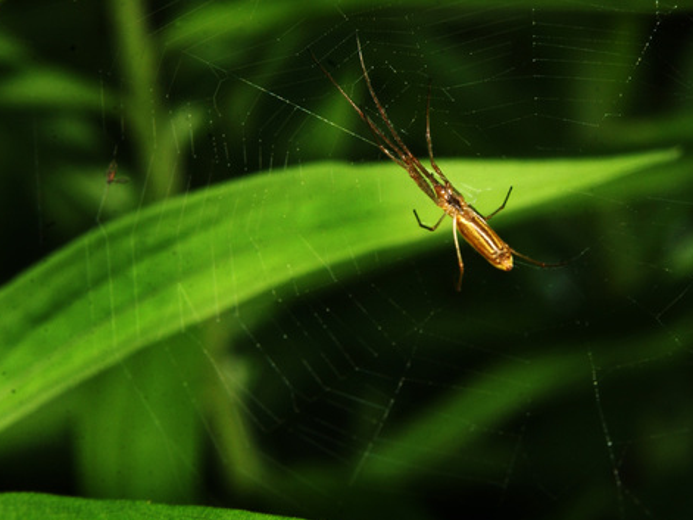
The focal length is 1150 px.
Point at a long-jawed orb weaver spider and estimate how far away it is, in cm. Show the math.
Position in the image: (436, 187)
Edge pixels: (309, 52), (509, 270)
Apparent span = sqrt((509 - 309)^2 + (270 - 52)^2) = 296 px
Actual span ≈ 2.4 cm
Distance from the camera = focal length * actual span / apparent span = 1150 * 2.4 / 296 = 9.3 cm
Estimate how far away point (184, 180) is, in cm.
9.0
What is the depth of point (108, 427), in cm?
8.7
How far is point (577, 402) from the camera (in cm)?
10.0
